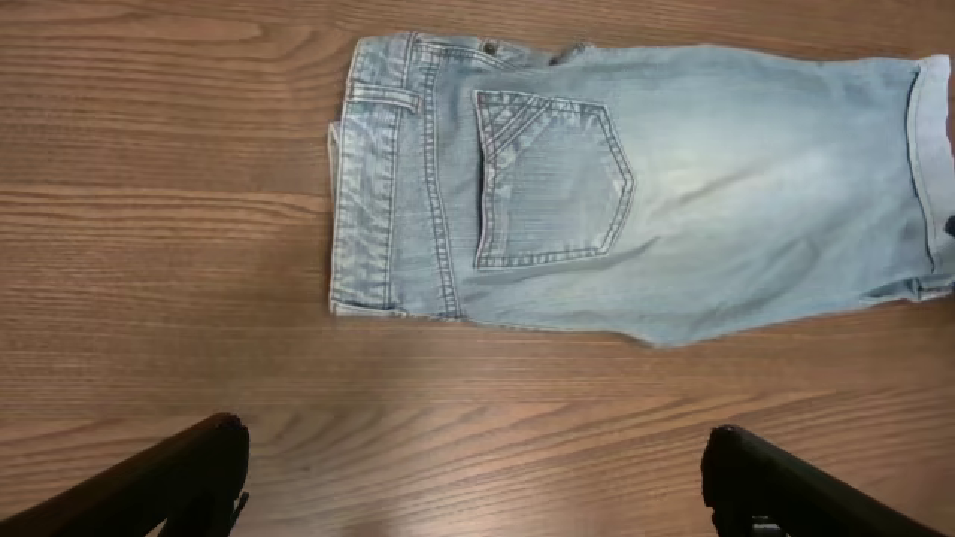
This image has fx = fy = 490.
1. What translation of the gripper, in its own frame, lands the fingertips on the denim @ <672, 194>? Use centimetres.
right 15.7 centimetres, down 4.7 centimetres and forward 31.2 centimetres
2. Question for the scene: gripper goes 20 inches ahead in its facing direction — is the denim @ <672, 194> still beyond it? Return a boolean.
false
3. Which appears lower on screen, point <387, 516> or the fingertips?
point <387, 516>
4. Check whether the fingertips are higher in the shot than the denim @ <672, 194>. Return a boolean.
false
